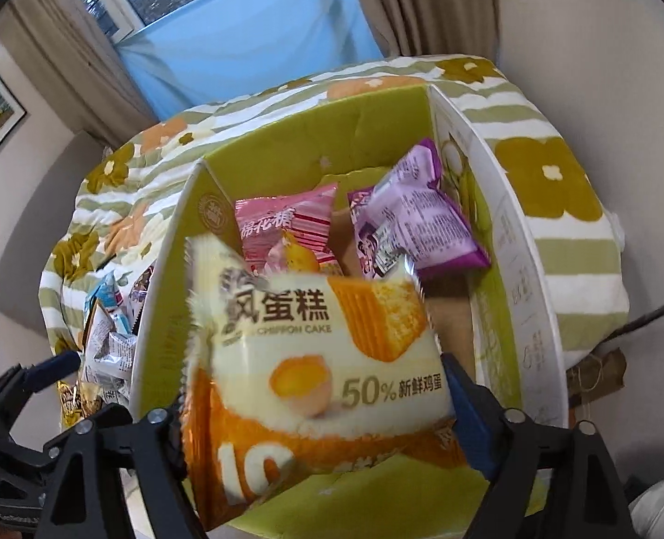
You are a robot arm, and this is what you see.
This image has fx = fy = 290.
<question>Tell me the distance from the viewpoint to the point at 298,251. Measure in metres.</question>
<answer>0.222 m</answer>
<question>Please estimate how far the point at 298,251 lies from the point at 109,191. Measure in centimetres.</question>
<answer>110.3 cm</answer>
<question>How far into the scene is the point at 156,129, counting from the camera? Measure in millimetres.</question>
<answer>935 mm</answer>
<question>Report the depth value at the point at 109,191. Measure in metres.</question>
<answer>0.848 m</answer>
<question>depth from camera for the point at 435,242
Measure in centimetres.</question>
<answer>16.8 cm</answer>
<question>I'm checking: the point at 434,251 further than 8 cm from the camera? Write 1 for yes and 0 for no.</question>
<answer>1</answer>
